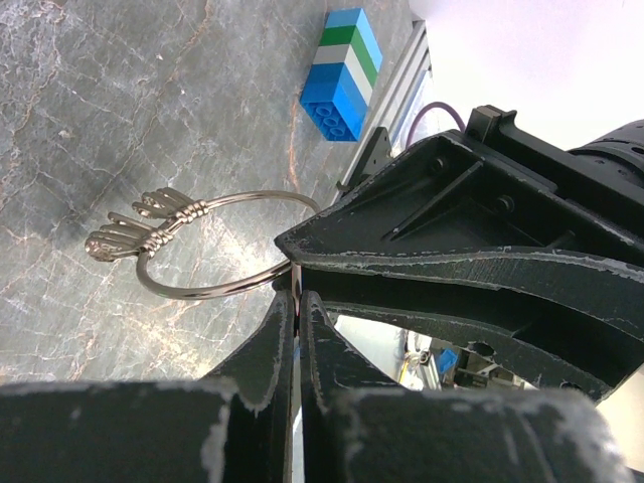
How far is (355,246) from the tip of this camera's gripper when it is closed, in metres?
0.027

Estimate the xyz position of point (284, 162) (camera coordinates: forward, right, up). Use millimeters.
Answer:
(365, -32, 66)

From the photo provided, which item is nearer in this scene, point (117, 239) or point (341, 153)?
point (117, 239)

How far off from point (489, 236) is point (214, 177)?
0.196 metres

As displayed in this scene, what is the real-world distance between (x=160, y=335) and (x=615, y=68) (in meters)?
0.638

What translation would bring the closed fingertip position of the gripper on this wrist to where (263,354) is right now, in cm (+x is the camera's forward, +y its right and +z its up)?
(-5.9, -0.4, -0.4)

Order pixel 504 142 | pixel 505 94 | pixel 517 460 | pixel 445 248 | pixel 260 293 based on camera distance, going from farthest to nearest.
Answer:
pixel 505 94, pixel 260 293, pixel 504 142, pixel 445 248, pixel 517 460

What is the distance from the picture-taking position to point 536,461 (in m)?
0.031

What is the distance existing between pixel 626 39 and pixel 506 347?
56.4 centimetres

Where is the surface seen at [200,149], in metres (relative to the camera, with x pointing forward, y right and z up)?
(0.277, -0.079, 0.059)

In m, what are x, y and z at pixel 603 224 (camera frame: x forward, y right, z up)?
(0.137, 0.087, 0.005)

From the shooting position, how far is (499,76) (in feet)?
2.132

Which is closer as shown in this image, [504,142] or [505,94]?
[504,142]

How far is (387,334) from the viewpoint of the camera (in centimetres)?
66.9

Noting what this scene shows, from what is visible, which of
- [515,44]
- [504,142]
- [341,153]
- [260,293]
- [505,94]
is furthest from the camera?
[505,94]

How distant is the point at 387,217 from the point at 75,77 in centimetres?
16.1

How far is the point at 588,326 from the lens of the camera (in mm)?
156

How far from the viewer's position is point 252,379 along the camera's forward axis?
0.076 meters

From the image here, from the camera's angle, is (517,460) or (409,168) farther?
(409,168)

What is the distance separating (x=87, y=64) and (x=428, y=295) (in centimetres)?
18.9

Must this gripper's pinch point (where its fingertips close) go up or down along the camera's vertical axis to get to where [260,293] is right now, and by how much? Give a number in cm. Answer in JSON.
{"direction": "down", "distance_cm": 2.4}

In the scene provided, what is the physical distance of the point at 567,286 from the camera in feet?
0.445

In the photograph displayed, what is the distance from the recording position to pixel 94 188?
0.708ft

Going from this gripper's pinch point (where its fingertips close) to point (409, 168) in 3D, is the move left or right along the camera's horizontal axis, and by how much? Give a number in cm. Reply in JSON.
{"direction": "right", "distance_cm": 4.2}

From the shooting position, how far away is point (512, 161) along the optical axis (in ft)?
0.532

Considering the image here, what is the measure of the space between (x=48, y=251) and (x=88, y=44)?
0.330ft

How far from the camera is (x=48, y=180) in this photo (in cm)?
19.5
